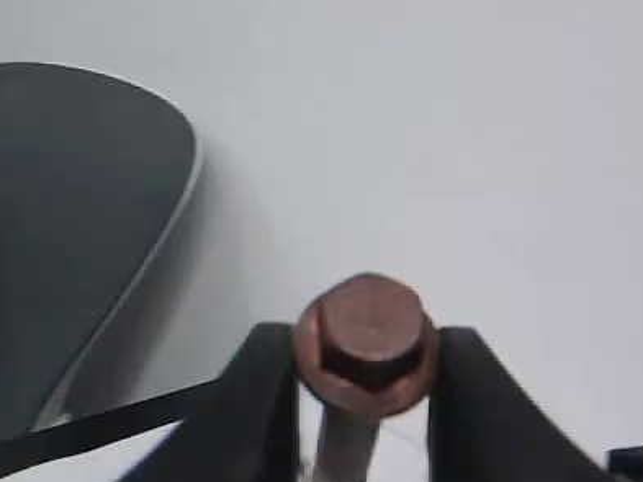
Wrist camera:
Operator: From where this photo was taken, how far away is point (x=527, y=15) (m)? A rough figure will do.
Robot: 0.74 m.
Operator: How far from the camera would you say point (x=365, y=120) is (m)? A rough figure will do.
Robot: 0.86 m.
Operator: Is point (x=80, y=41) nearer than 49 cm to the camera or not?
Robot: No.
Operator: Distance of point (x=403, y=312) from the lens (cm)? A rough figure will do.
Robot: 11 cm.
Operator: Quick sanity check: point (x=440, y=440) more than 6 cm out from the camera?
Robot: Yes.
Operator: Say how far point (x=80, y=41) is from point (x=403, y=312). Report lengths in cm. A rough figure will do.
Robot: 108 cm.
